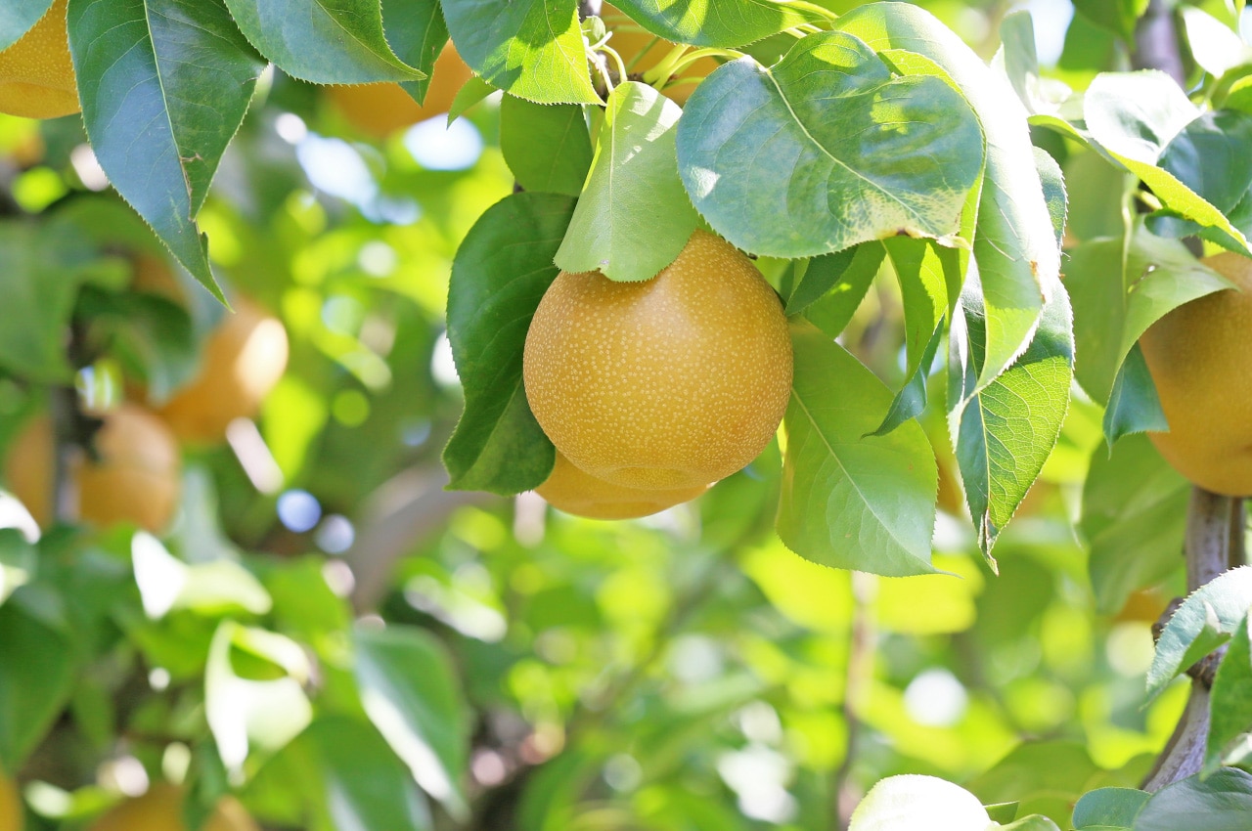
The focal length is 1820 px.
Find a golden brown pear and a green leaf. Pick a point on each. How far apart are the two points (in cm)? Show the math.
Golden brown pear: at (662, 368), depth ≈ 60.8 cm
Green leaf: at (827, 152), depth ≈ 58.3 cm
Offset across the image ≈ 8.6 cm
Depth offset = 60.8 - 58.3 = 2.5 cm
Total distance = sqrt(offset across the image^2 + depth offset^2) = sqrt(8.6^2 + 2.5^2) = 9.0 cm
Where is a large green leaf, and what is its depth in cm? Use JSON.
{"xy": [499, 340], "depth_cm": 67.9}
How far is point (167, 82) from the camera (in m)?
0.627
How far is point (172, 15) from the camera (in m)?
0.637
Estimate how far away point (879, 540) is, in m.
0.634
